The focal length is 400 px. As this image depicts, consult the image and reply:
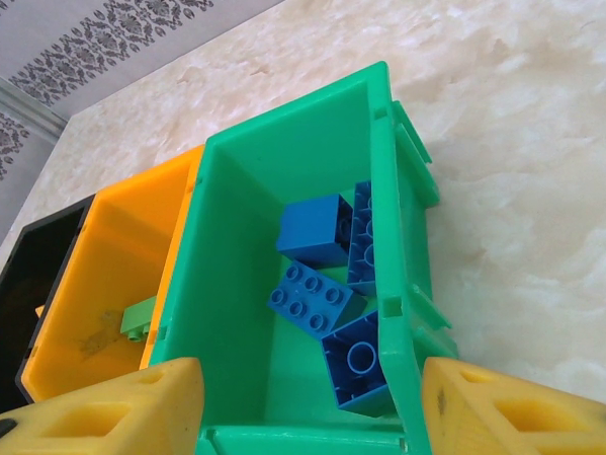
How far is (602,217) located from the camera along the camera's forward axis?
17.7 centimetres

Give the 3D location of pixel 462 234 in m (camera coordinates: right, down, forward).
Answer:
(0.086, 0.004, 0.212)

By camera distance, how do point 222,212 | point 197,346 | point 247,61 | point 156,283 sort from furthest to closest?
point 247,61
point 156,283
point 222,212
point 197,346

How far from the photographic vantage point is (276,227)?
0.904 feet

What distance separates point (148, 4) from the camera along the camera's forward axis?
1.662ft

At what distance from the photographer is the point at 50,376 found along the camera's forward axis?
0.249 metres

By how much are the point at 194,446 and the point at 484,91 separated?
0.248m

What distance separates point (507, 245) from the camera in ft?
0.642

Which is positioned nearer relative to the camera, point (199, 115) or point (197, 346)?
point (197, 346)

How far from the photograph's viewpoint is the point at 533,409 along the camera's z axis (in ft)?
0.229

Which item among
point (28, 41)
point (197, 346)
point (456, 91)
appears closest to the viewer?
point (197, 346)

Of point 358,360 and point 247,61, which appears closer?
point 358,360

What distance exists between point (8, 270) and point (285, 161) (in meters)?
0.276

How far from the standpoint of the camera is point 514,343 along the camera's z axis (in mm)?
175

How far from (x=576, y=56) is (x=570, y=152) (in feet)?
0.217

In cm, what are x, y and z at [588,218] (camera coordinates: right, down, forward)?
(13.2, -0.4, 18.0)

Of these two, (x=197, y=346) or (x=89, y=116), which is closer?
(x=197, y=346)

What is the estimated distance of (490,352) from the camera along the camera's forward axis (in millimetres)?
179

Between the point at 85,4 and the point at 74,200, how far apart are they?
10.19 inches

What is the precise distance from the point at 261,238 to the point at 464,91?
0.534 feet

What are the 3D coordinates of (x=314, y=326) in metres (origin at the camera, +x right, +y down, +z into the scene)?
(0.006, 0.053, 0.212)

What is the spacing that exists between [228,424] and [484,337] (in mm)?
132

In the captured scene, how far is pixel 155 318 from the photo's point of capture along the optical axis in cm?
19.9
